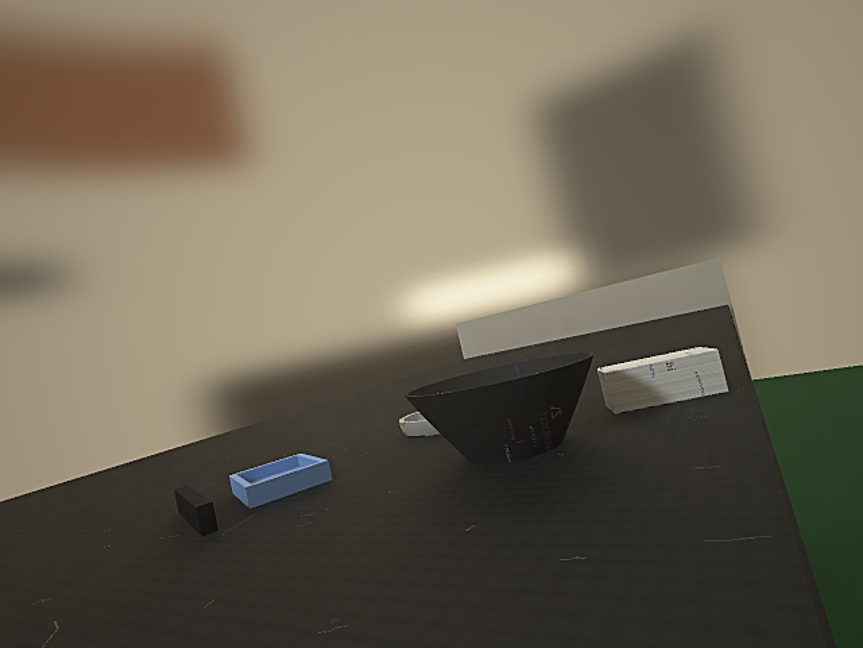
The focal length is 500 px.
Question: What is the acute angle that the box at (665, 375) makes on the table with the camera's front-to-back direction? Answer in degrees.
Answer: 81°

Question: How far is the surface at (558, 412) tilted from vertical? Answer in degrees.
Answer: 33°

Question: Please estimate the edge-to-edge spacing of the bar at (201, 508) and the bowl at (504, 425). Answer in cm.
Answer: 13.8 centimeters

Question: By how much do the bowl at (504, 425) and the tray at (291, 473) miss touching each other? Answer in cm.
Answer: 8.4 centimeters

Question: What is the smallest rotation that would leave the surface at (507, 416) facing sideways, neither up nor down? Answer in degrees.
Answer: 32°

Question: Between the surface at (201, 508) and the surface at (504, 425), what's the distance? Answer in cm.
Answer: 19.5 centimeters

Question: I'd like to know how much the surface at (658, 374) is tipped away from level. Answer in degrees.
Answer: 90°

